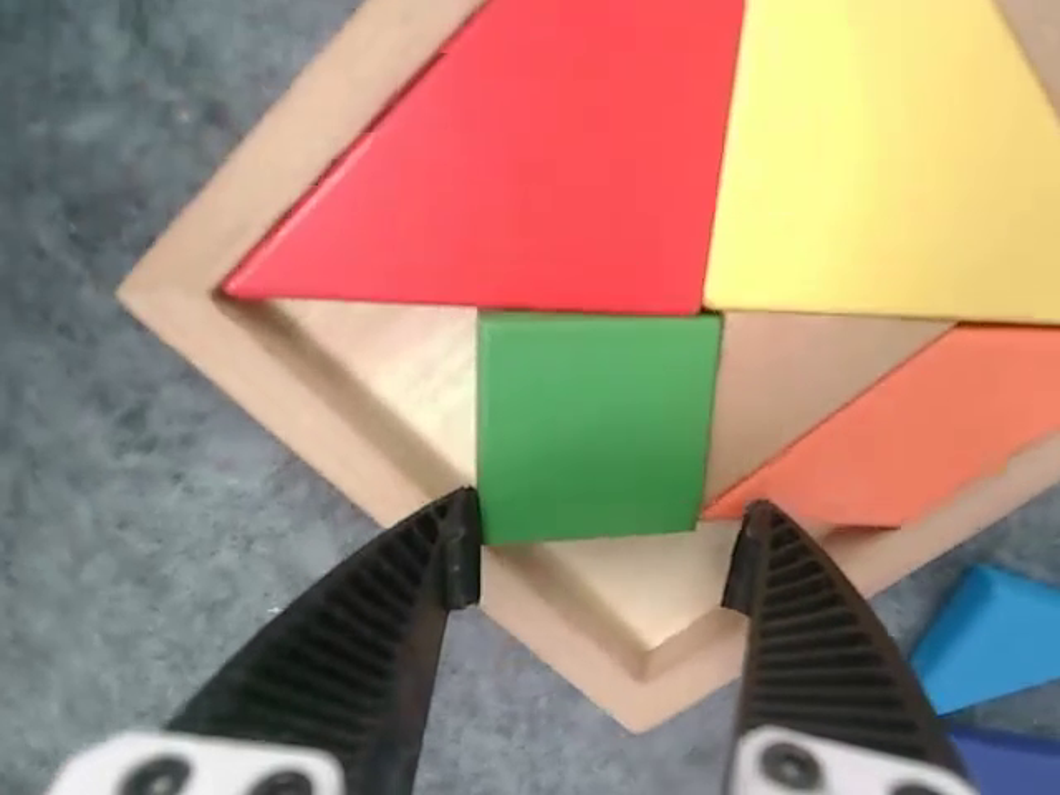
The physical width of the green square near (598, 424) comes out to 4 centimetres.
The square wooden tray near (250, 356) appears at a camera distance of 12 centimetres.
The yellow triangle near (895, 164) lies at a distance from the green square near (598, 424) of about 6 centimetres.
